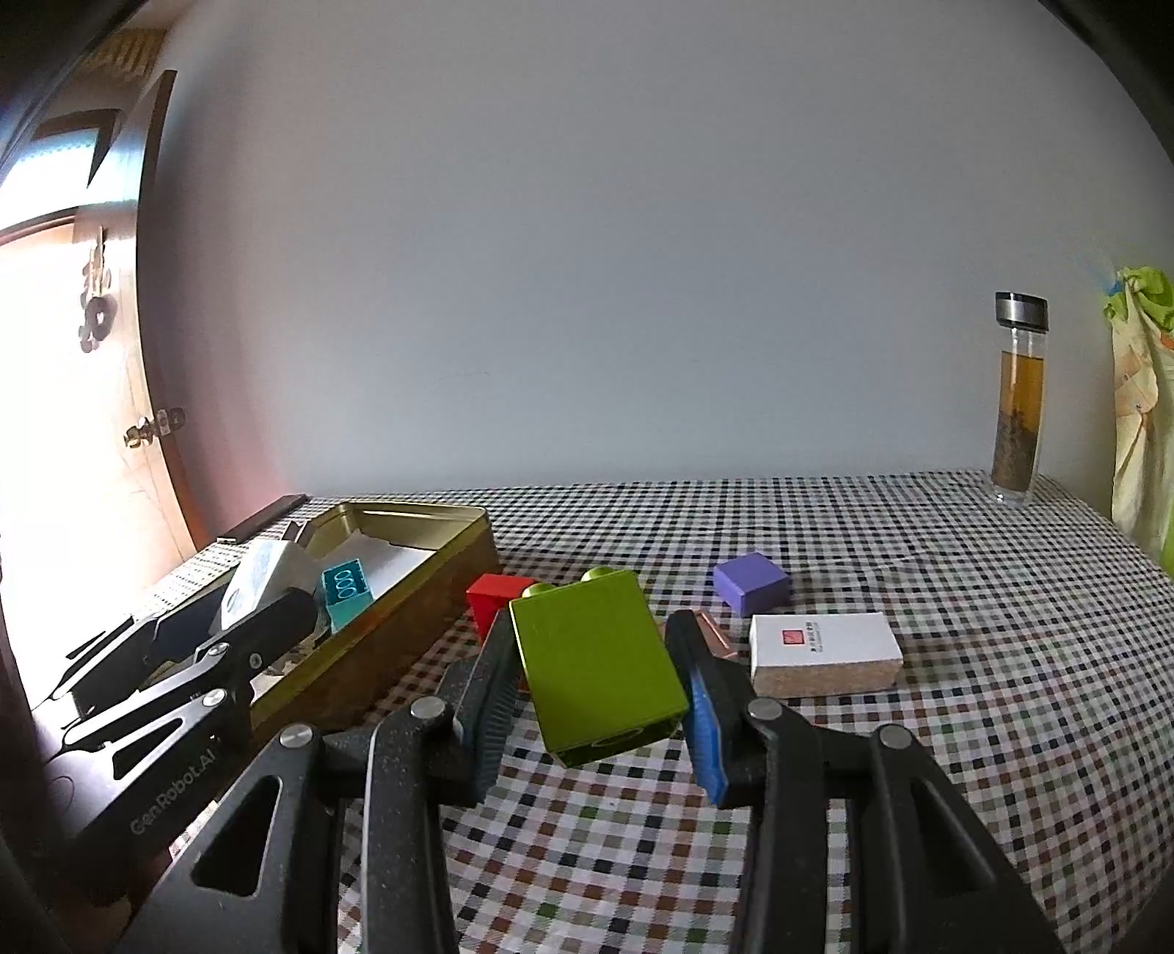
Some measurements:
- So to get the red brick @ (492, 595) to the green brick @ (595, 657), are we moving it closer to the camera or farther from the camera?
- Closer
- is the green brick @ (595, 657) narrow enough for a gripper opening of 5.9 cm? Reply YES or NO.
- YES
- For the purple cube @ (753, 584), the stationary target, which direction must the tin @ (412, 602) be moved horizontally in the image?
- Right
